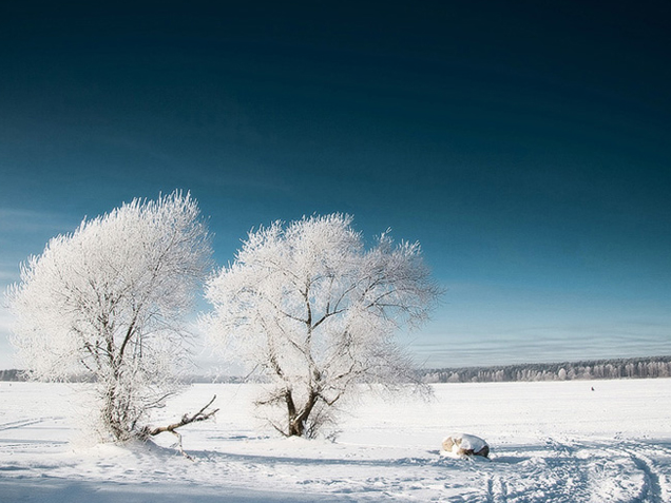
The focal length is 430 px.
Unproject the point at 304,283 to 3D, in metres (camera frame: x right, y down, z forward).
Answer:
(-1.14, 1.20, 16.01)

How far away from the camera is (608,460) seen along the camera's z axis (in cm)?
1305

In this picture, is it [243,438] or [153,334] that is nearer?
[153,334]

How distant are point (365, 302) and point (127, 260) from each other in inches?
313

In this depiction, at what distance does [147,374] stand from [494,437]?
55.6 feet

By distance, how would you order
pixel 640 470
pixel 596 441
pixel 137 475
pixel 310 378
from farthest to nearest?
pixel 596 441 → pixel 310 378 → pixel 640 470 → pixel 137 475

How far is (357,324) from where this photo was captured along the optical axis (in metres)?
15.2

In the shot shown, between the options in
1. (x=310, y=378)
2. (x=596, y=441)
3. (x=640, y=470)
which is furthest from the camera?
(x=596, y=441)

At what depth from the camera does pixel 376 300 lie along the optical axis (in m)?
16.0

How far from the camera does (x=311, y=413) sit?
1663 centimetres

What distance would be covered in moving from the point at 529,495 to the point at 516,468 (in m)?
3.36

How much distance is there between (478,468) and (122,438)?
9515mm

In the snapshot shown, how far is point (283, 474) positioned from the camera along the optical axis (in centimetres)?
983

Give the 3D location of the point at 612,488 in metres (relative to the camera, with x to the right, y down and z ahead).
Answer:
(5.96, 5.13, 8.97)

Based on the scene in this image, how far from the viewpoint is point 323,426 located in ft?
55.1

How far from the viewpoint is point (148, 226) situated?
12904mm

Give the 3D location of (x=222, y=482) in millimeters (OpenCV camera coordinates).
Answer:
(-2260, 4642, 8711)

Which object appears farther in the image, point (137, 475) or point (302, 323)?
point (302, 323)

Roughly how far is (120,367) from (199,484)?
16.8 feet

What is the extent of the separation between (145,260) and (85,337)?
2.57 meters

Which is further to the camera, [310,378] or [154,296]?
[310,378]

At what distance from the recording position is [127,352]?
12477mm

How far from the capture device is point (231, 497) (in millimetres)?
7581
